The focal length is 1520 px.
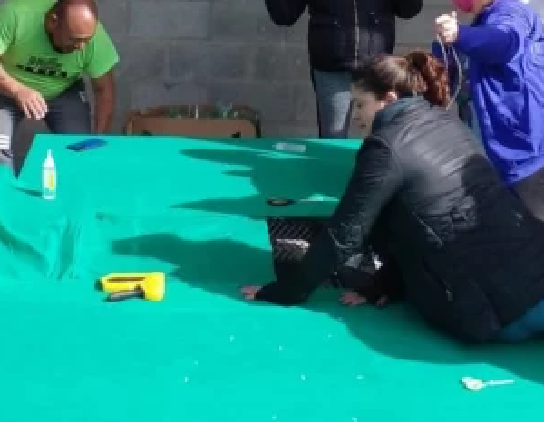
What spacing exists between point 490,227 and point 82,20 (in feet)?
8.36

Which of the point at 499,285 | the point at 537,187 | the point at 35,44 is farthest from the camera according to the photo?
the point at 35,44

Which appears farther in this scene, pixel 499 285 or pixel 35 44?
pixel 35 44

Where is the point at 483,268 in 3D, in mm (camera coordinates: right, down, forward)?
(453, 124, 3246)

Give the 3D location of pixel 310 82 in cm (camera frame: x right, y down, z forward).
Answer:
(19, -62, 732)

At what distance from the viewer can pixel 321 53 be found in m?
6.41

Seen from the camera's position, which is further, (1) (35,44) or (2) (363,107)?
(1) (35,44)

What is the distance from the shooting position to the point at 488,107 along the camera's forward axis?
4.33m

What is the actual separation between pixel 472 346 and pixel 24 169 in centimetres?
207

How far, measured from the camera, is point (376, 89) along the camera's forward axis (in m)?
3.58

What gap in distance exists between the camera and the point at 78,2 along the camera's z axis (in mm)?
5452

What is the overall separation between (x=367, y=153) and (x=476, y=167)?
0.25 m

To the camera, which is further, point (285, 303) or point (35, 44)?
point (35, 44)

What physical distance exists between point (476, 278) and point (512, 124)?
3.82 feet

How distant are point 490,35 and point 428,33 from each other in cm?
307

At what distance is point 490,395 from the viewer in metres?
3.04

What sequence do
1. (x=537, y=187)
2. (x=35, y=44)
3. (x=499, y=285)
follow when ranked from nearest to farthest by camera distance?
(x=499, y=285)
(x=537, y=187)
(x=35, y=44)

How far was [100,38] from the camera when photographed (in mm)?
5762

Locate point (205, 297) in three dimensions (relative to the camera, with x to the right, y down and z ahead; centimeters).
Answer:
(-16, 21, 359)

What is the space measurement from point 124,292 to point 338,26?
9.88 ft

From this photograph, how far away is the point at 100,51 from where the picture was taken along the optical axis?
5746 millimetres

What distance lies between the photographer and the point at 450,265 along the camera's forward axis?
3267 millimetres

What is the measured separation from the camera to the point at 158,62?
727 cm
